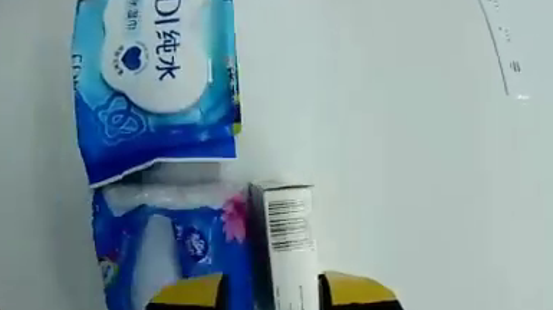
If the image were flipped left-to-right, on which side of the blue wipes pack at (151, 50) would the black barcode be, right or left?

left

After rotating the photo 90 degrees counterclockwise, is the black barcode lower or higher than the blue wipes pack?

higher

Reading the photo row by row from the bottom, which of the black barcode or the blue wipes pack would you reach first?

the black barcode

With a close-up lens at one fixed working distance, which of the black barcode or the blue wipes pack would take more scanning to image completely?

the blue wipes pack

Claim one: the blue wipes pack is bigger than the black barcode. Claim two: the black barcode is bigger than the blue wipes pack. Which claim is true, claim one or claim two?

claim one

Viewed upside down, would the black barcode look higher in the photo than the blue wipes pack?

yes

